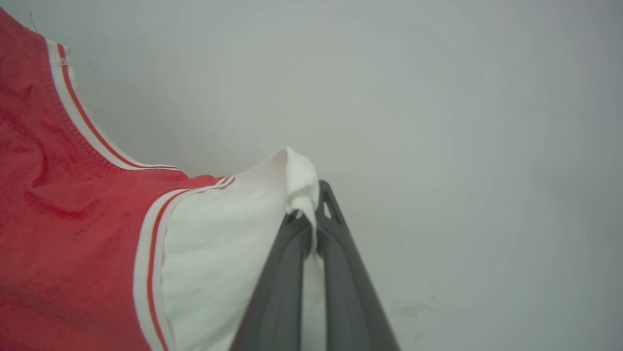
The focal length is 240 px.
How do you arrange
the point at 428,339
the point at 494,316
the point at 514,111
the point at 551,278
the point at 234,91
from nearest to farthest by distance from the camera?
the point at 514,111 → the point at 234,91 → the point at 551,278 → the point at 494,316 → the point at 428,339

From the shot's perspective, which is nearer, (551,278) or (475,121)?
(475,121)

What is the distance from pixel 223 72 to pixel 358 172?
262mm

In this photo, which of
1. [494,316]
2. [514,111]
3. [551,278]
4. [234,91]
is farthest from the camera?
[494,316]

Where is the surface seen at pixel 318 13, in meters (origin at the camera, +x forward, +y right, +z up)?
(0.306, 0.009, 0.208)

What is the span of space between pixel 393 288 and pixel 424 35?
1.512 ft

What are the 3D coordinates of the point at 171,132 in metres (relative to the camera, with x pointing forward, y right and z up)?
(0.413, -0.244, 0.072)

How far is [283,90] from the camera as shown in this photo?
35.5 cm

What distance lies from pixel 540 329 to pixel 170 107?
870 millimetres

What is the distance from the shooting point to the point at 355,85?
0.33m

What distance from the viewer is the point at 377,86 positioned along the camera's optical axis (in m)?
0.33

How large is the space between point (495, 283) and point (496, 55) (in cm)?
41.9

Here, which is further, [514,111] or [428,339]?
[428,339]

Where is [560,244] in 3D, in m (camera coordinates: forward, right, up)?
(0.386, 0.429, -0.122)

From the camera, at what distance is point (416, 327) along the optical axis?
0.54 m

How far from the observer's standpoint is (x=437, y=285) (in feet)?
1.55

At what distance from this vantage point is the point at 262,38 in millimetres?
329

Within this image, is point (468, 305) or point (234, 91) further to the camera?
point (468, 305)

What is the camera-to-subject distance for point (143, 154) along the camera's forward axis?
1.453ft

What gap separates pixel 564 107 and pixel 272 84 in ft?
1.24

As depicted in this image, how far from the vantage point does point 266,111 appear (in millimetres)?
373

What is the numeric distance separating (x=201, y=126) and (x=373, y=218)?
33.7 centimetres

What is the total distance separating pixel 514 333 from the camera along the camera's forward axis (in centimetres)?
50.1
